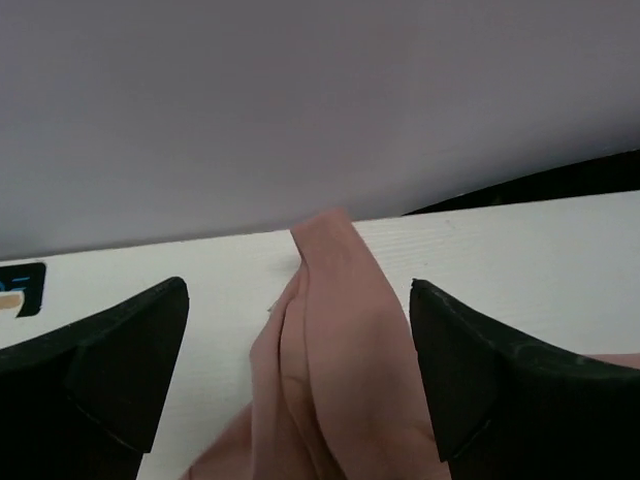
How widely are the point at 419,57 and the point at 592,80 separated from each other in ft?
0.323

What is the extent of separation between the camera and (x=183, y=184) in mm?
218

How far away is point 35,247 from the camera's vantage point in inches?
9.95

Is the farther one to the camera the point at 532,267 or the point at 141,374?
the point at 532,267

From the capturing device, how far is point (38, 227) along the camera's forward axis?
23.3cm

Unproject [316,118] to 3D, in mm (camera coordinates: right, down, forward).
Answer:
(-2, -57, 190)

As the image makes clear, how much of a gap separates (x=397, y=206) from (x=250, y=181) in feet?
0.331

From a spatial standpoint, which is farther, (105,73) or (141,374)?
(105,73)

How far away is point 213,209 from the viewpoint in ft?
0.799

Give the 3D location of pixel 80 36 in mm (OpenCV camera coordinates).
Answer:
(-80, -68, 132)

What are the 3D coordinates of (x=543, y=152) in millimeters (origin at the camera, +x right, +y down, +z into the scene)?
(143, -56, 260)

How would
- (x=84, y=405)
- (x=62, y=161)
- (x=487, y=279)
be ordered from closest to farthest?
(x=84, y=405) → (x=62, y=161) → (x=487, y=279)

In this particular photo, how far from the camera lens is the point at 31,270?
254 mm

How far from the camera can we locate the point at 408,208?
0.272 metres

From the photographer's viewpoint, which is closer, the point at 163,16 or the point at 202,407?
the point at 163,16

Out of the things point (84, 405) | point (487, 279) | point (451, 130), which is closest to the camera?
point (84, 405)

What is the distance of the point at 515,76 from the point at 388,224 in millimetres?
106

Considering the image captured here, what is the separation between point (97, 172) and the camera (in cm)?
19.7

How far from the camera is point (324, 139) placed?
20.6cm

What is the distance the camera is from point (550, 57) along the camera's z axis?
0.180 meters

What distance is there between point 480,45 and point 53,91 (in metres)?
0.169

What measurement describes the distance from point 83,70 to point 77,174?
69 millimetres

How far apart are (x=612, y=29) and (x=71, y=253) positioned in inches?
12.32
